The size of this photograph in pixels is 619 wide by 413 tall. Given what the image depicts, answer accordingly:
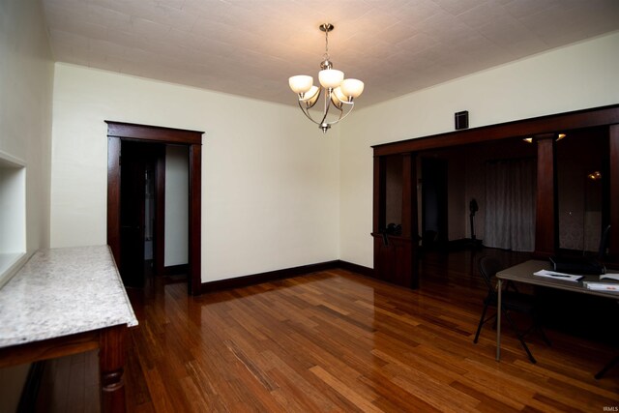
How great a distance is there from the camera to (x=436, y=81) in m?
4.17

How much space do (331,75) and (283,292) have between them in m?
3.21

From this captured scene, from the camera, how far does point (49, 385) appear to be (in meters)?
2.36

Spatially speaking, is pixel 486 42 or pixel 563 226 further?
pixel 563 226

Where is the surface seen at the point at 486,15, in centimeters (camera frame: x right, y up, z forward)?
(155, 166, 264)

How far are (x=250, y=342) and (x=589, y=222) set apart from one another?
7596 mm

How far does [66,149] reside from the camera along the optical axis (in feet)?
11.5

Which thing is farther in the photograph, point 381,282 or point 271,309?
point 381,282

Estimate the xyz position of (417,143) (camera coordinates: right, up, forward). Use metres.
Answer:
(1.64, 0.95, 4.59)

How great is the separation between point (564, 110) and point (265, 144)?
3.90m

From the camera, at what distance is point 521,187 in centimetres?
753

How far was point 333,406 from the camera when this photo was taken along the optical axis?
2.09m

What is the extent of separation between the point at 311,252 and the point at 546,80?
416cm

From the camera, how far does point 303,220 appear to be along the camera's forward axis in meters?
5.58

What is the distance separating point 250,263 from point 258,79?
9.17 ft

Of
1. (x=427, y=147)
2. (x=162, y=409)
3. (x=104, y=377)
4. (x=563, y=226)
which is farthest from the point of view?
(x=563, y=226)

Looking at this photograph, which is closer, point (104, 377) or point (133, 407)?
point (104, 377)

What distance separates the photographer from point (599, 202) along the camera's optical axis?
637 centimetres

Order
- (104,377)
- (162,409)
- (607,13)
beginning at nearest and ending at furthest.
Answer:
(104,377) → (162,409) → (607,13)

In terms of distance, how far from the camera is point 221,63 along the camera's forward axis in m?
3.56

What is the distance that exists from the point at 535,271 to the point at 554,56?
231cm

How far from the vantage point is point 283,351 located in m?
2.83

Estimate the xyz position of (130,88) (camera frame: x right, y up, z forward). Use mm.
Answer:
(-2312, 1520, 3898)
